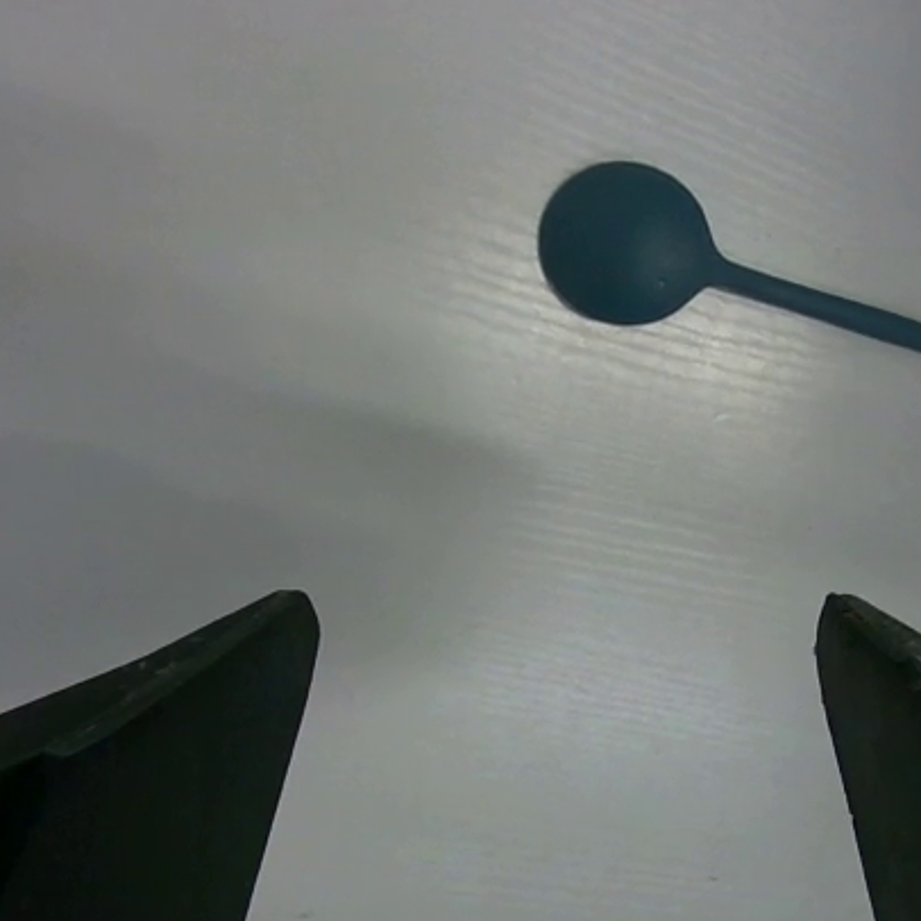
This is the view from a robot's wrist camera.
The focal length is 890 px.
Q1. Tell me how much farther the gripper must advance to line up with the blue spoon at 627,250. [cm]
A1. Estimated 11.9 centimetres.

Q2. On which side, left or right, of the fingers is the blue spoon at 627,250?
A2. Right for the blue spoon at 627,250.

